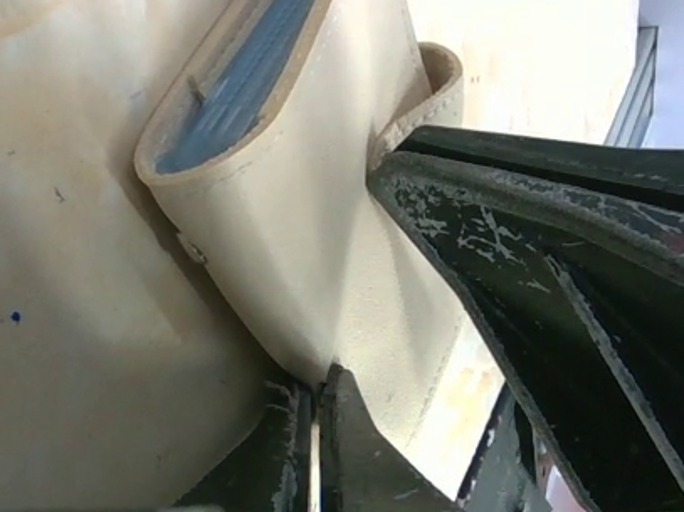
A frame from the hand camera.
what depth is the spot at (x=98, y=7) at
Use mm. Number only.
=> 97
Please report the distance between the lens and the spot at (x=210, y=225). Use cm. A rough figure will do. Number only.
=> 10
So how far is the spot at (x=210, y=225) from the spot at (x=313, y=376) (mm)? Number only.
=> 43
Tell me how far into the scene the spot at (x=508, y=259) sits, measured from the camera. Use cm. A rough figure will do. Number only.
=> 13
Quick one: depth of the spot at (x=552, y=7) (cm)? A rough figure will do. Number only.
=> 31
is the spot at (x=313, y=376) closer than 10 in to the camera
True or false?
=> true
